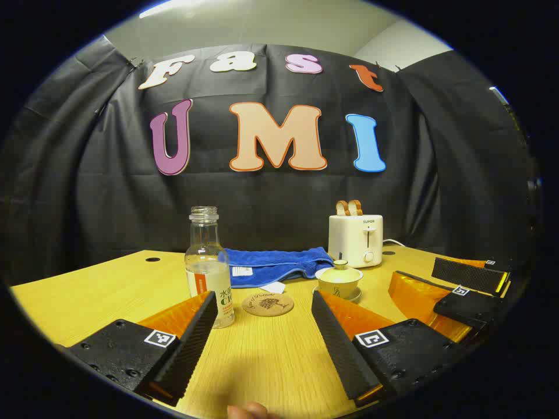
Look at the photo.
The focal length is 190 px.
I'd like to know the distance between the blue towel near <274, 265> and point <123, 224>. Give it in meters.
Estimated: 0.685 m.
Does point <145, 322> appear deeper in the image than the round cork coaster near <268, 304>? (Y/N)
N
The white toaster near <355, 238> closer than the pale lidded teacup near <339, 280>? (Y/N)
N
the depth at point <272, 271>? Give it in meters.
Roughly 0.435 m from the viewpoint.
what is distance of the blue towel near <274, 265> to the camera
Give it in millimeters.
466 mm, roughly.
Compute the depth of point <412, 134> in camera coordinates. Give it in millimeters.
Somewhere near 644 mm.
